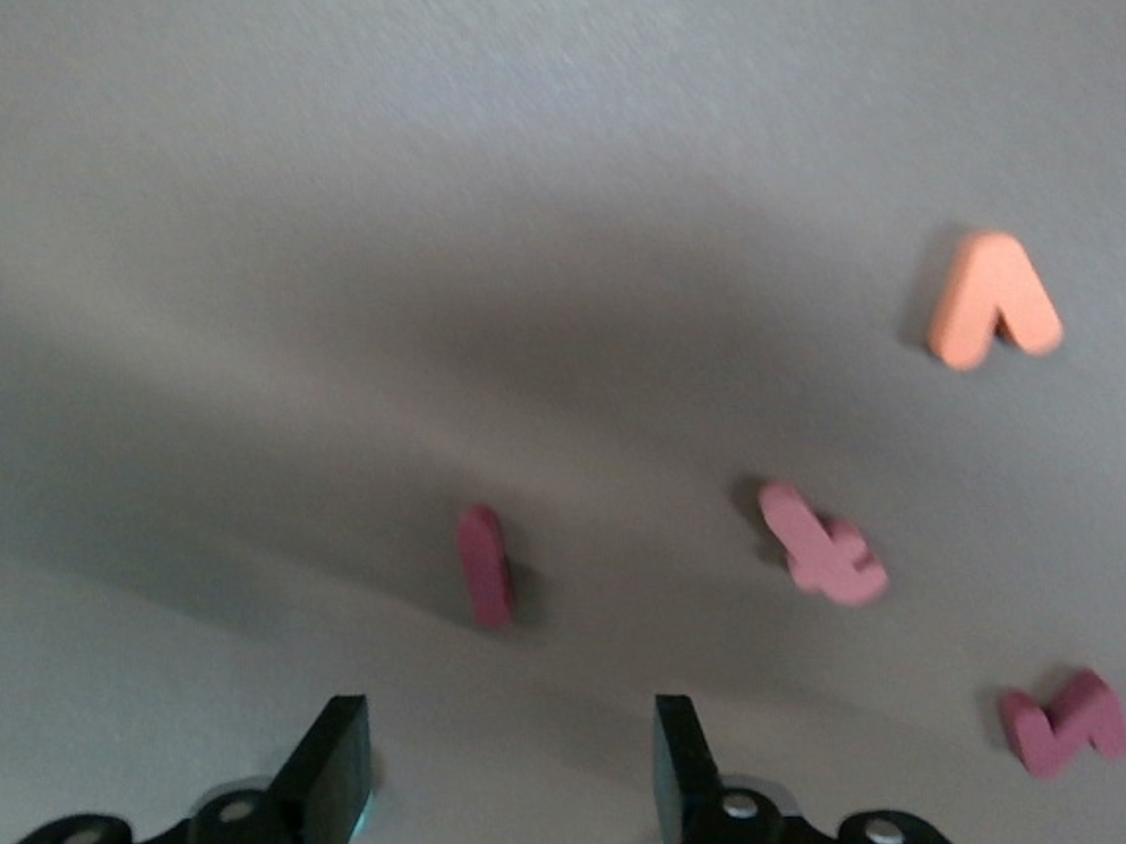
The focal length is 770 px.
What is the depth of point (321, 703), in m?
0.20
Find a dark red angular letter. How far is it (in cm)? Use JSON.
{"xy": [1063, 723], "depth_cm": 18.5}
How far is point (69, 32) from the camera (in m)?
0.14
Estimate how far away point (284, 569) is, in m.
0.18
